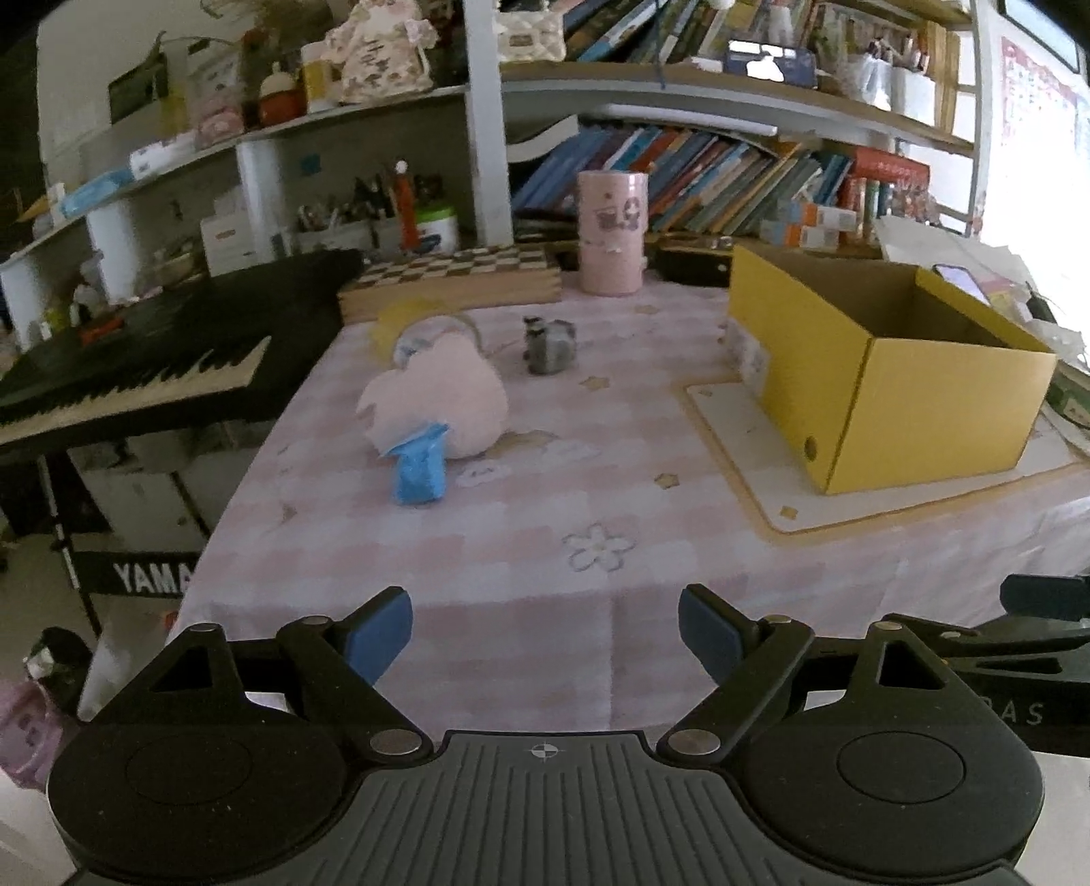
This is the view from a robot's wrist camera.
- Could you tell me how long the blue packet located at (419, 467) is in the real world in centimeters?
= 4.8
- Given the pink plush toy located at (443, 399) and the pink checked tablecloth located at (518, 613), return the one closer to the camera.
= pink checked tablecloth
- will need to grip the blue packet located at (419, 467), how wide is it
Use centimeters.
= 3.2
